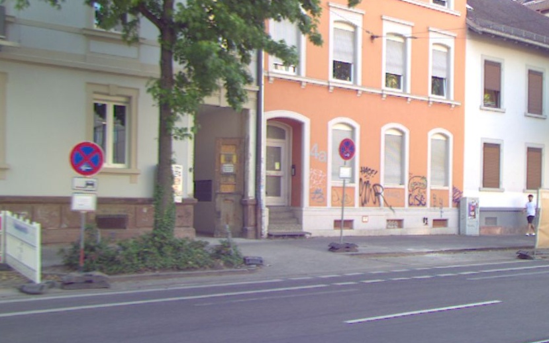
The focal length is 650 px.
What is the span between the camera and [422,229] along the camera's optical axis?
78.3 feet

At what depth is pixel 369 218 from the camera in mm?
22579

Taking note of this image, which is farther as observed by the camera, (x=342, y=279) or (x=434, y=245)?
(x=434, y=245)

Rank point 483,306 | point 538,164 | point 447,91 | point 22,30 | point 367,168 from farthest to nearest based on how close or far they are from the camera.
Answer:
point 538,164 > point 447,91 > point 367,168 > point 22,30 > point 483,306

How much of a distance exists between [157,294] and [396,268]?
5.74 metres

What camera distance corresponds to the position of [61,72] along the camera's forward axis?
17.5 metres

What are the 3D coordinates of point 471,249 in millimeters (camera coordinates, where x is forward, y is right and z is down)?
(19020, 5947, 2242)

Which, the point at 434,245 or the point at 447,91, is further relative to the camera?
the point at 447,91

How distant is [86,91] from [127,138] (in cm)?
157

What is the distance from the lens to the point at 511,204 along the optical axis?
26.7 m

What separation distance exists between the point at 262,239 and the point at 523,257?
7328mm

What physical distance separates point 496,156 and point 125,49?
1555cm

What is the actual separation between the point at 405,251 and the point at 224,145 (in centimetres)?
652

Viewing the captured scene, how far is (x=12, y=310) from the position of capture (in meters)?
9.12

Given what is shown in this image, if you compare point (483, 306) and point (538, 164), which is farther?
point (538, 164)

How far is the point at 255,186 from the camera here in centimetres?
2032

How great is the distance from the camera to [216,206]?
20470mm

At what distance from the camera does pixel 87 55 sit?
1781cm

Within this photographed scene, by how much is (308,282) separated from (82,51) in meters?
9.54

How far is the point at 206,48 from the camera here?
1254cm

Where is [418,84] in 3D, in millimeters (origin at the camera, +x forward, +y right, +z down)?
(24053, 5438, -3126)

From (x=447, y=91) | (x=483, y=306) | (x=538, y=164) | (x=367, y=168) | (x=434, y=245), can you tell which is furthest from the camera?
(x=538, y=164)

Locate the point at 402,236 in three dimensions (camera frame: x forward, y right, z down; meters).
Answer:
(21.12, 4.24, 2.05)
